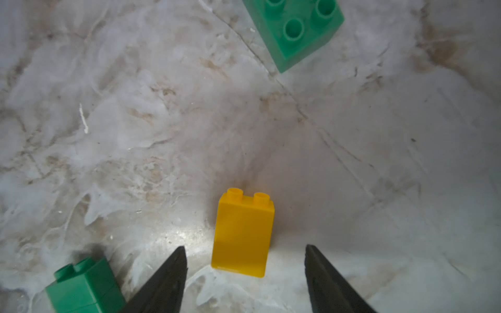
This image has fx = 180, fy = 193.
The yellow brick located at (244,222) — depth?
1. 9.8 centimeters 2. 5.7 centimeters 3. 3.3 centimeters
1. 9.8 centimeters

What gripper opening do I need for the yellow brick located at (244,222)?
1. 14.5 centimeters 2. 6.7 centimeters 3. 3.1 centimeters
3. 3.1 centimeters

